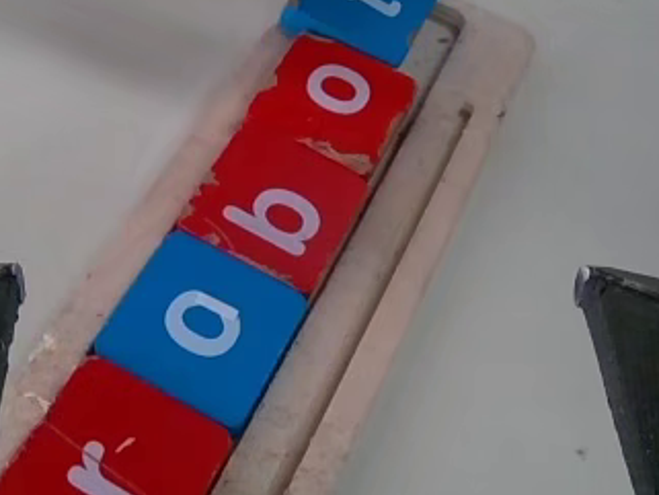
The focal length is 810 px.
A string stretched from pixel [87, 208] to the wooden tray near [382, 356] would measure 7.1 centimeters.
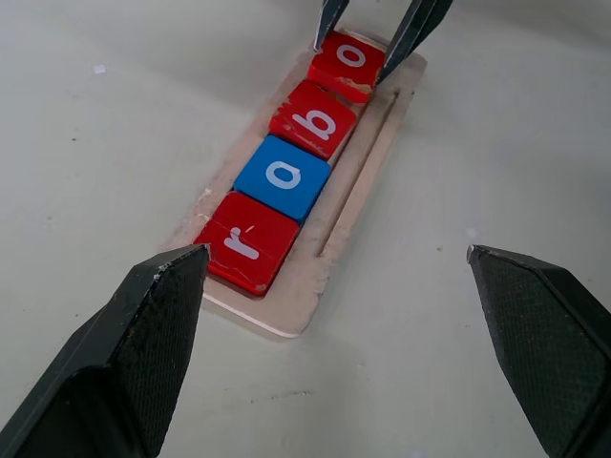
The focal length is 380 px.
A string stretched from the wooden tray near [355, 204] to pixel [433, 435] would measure 9.0 centimeters.
